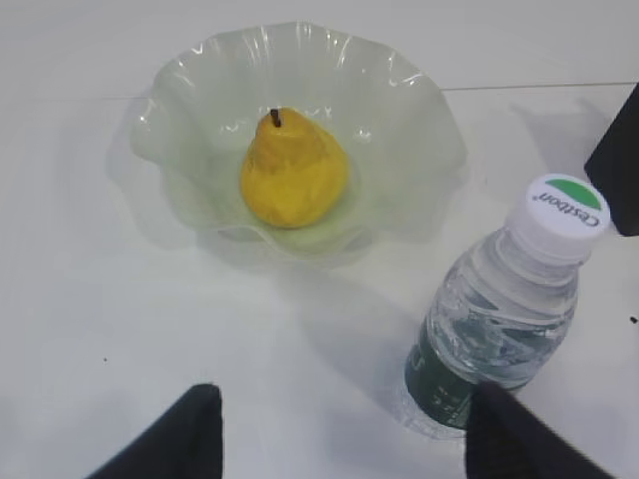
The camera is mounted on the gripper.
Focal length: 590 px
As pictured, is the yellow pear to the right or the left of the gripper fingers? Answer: left
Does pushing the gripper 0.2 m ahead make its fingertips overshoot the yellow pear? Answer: no
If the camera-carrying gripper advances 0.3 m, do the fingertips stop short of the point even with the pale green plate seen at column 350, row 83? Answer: yes
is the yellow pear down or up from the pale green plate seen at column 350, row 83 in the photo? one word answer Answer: down
